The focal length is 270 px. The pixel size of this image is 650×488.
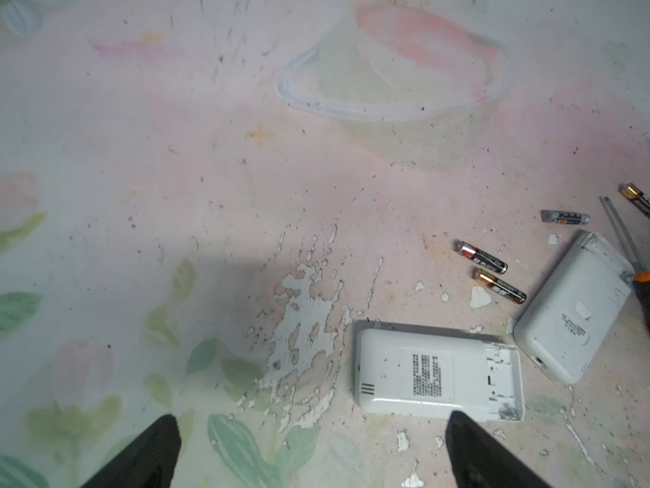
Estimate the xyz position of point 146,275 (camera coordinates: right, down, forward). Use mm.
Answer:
(-133, 22, 194)

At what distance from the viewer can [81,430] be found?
15.8 cm

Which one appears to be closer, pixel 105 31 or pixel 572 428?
pixel 572 428

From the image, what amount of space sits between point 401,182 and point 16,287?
0.308 m

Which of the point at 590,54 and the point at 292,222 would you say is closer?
the point at 292,222

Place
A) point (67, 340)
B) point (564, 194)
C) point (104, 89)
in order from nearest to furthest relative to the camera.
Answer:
point (67, 340) → point (104, 89) → point (564, 194)

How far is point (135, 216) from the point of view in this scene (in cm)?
20.7

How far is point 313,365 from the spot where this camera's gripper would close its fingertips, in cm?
11.1

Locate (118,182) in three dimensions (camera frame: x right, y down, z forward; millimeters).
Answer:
(-165, -45, 212)

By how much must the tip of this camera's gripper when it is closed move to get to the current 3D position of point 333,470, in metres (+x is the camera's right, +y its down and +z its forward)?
(0.012, 0.088, 0.088)

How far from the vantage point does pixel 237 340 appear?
19.2 cm

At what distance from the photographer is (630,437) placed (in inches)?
8.91

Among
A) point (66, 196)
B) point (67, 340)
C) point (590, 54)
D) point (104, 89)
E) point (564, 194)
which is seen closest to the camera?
point (67, 340)

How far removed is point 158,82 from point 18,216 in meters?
0.149

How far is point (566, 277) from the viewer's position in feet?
0.797

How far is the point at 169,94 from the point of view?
0.246 m

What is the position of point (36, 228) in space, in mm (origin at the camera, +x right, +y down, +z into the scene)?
(-213, -11, 191)

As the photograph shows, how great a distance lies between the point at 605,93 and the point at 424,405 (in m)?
0.406

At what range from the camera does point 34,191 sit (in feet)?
0.652

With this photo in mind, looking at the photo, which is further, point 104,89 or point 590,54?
point 590,54

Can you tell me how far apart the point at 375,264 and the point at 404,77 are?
0.195m

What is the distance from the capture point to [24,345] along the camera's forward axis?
166mm

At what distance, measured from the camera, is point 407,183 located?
262mm

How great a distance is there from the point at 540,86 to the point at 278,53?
0.293m

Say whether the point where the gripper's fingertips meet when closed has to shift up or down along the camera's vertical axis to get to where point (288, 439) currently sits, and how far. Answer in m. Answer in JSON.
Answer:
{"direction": "down", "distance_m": 0.068}

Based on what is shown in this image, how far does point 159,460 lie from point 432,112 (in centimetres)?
32.7

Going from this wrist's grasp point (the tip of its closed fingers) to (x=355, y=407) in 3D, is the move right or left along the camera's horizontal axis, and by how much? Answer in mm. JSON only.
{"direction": "right", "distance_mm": 28}
